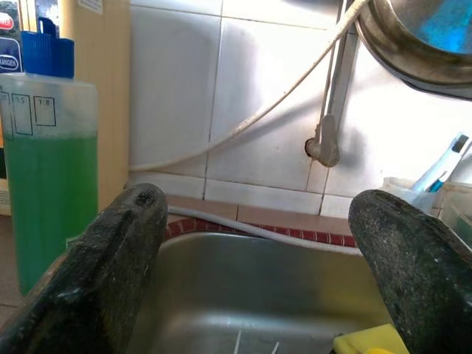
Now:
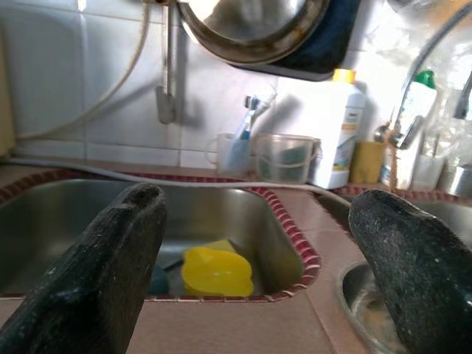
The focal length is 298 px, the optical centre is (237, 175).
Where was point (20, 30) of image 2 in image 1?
[149, 39]
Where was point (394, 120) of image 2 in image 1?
out of view
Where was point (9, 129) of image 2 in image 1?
[125, 162]
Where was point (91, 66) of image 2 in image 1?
[228, 83]
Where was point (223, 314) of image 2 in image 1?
out of view
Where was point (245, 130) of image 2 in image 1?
[438, 180]
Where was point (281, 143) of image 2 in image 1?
out of view
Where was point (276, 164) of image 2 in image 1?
out of view
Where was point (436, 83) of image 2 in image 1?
out of view
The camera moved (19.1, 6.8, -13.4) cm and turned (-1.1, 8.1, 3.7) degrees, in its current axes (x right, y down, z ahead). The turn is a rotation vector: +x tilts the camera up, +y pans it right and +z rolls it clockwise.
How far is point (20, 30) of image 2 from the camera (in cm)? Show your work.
In image 1: (149, 39)
Lens distortion: small
Without the rotation = (149, 39) rotated by (1.1, -8.1, -3.7) degrees = (90, 32)
Disparity in x = 90 - 20 = 70 px
Pixels from centre = 90 - 237 = -147 px
Depth = (focal length × move right - pixels from centre × move ahead) / disparity = (298 × 19.1 - (-147) × (-13.4)) / 70 = (5691.8 - 1969.8) / 70 = 3722 / 70 = 53.2 cm
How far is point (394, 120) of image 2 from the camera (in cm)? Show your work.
In image 1: out of view, so can't triangulate
Depth ≈ 63.0 cm
